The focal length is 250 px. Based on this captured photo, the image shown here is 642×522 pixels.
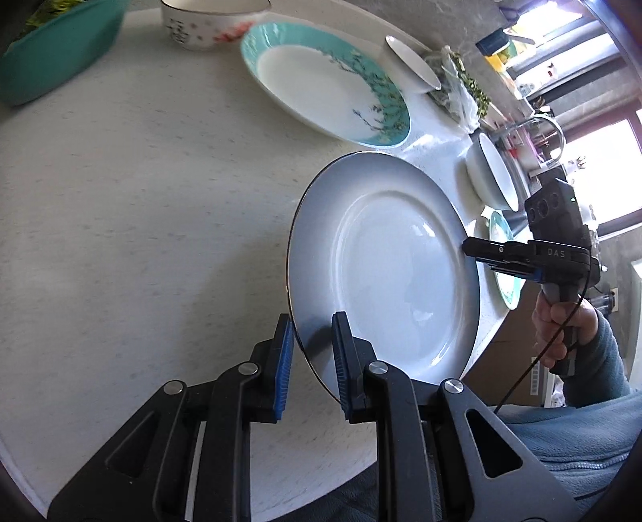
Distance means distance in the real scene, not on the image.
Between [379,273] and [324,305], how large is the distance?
0.052m

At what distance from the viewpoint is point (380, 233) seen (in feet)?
0.547

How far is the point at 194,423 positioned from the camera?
0.061 meters

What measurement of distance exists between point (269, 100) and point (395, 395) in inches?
10.29

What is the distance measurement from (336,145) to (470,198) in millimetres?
319

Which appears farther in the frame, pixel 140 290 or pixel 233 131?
pixel 233 131

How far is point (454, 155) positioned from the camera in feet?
1.360

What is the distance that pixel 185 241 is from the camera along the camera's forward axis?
0.484 ft

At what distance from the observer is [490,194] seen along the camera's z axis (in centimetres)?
39.0

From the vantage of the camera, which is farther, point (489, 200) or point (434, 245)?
point (489, 200)

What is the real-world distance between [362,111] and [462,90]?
0.381 metres

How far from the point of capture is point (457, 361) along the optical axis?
7.20 inches

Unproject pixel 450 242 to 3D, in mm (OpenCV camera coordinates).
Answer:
(121, -22, 208)

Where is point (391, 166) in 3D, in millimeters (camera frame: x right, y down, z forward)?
(53, -75, 170)

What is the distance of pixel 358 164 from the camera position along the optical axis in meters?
0.154

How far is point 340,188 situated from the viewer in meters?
0.146

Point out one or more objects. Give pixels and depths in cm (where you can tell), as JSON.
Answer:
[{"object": "grey plate", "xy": [384, 276], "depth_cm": 16.5}, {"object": "flowered bowl", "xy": [209, 20]}, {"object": "counter", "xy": [140, 224], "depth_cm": 13.2}, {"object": "teal plate", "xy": [325, 80], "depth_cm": 25.7}]

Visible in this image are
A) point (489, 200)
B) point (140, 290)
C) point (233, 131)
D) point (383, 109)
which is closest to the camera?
point (140, 290)
